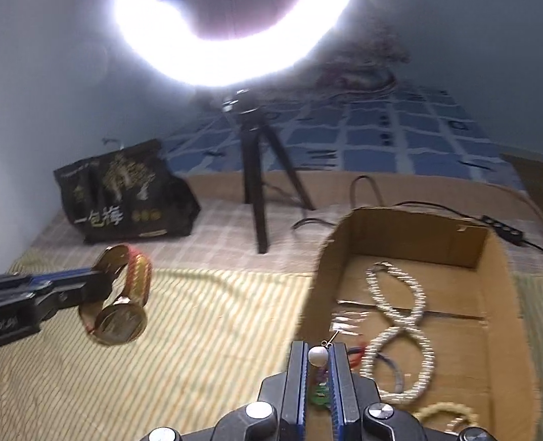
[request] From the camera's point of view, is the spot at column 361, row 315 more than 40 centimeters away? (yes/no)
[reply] No.
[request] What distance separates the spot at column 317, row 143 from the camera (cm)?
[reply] Roughly 72.6 centimeters from the viewpoint.
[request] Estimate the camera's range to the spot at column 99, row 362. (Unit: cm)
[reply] The camera is 28.5 centimeters from the spot at column 99, row 362.
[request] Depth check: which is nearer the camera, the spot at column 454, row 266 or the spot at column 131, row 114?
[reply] The spot at column 454, row 266, I think.
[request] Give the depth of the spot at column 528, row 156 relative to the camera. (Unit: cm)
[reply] 128.1 centimeters from the camera.
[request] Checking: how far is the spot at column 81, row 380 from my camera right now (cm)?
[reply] It's roughly 26.7 centimeters from the lens.
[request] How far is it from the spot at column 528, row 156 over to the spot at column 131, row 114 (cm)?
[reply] roughly 188.3 centimeters
